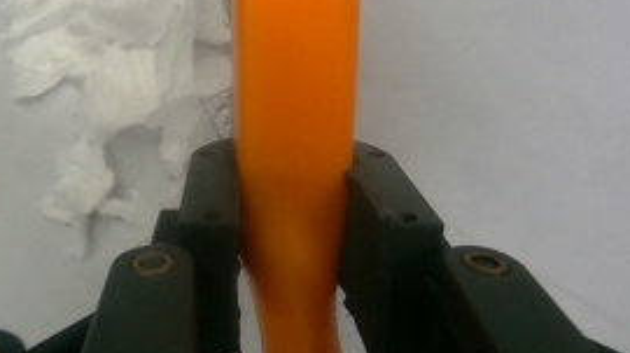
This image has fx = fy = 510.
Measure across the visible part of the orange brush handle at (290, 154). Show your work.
True size ≈ 2.0 cm
Edge pixels: (239, 154), (351, 154)
Size in pixels = 351 − 239 = 112 px
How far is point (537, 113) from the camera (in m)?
0.17
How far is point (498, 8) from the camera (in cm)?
18.2
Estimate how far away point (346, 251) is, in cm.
9.4
